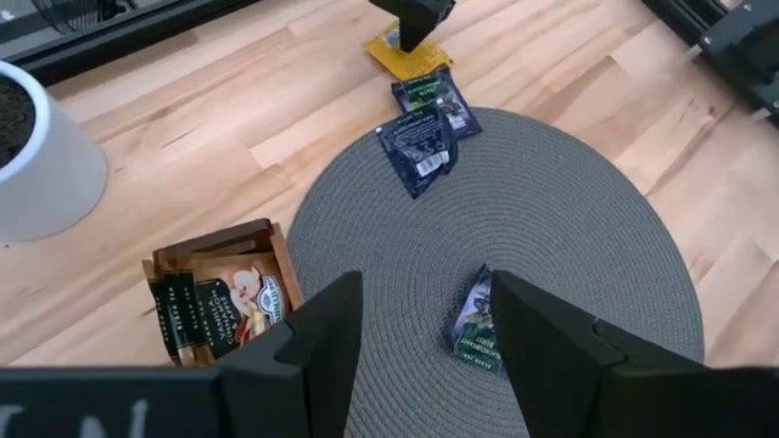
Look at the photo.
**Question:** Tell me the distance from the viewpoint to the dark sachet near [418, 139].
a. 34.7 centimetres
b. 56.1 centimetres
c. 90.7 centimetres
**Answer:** a

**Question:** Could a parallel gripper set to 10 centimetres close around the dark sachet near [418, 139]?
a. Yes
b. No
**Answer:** a

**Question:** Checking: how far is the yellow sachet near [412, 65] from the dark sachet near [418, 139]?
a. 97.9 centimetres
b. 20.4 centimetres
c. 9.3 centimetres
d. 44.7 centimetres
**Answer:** c

